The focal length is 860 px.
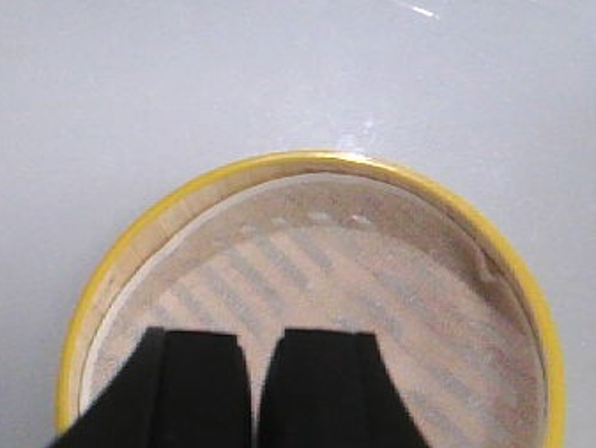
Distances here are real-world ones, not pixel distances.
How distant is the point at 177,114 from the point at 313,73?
0.088m

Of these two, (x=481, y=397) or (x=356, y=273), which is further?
(x=356, y=273)

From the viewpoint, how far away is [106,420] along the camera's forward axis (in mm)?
90

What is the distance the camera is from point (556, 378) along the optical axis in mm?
363

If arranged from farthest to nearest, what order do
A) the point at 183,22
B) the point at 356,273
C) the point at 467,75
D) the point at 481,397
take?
the point at 183,22, the point at 467,75, the point at 356,273, the point at 481,397

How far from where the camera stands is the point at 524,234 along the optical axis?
1.533 ft

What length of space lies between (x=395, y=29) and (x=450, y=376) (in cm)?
23.5

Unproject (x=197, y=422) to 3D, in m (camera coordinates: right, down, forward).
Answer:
(-0.011, 0.021, 0.094)

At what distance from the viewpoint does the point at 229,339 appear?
112mm

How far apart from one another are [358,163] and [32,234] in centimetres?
20.4

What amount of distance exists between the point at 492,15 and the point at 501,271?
205mm

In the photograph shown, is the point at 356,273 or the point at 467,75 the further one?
the point at 467,75

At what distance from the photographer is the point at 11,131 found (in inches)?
21.32

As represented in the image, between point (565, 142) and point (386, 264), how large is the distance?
134 millimetres

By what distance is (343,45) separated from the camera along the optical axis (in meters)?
0.543

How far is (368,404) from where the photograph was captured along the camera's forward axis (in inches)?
3.90

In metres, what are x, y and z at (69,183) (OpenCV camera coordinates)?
(-0.138, -0.025, 0.519)

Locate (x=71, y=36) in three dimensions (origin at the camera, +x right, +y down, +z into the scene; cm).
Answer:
(-15.2, -12.6, 57.4)

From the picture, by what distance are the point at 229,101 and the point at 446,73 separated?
13.3 centimetres

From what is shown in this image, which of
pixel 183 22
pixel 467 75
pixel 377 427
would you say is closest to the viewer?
pixel 377 427

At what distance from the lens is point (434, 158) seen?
0.497 m

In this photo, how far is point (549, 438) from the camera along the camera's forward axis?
0.354 meters
